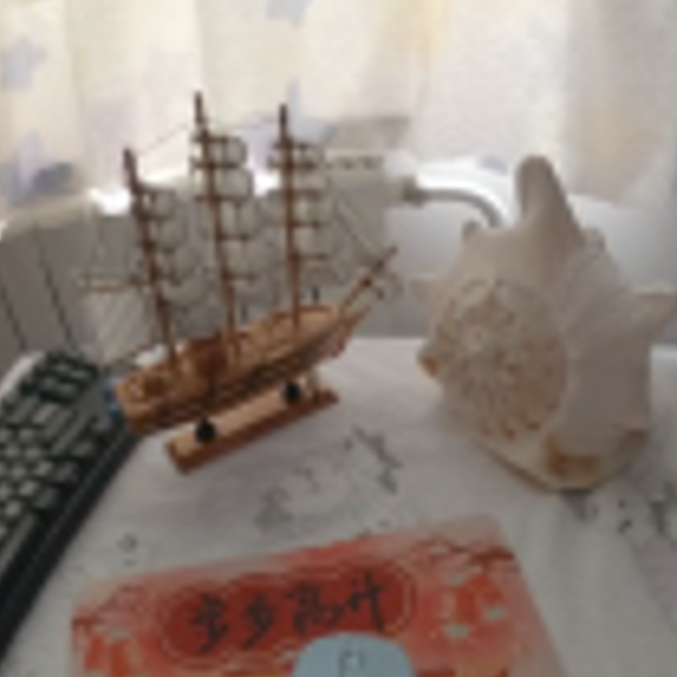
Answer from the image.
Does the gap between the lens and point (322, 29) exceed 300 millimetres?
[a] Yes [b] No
a
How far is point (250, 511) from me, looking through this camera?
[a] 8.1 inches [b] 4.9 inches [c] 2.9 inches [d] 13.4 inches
d
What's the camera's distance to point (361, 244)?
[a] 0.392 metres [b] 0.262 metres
a
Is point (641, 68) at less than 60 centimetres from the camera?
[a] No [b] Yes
b
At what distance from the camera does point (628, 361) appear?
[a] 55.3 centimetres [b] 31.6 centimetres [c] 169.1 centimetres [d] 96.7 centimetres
b
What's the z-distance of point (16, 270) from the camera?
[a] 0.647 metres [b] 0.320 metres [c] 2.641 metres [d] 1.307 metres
a
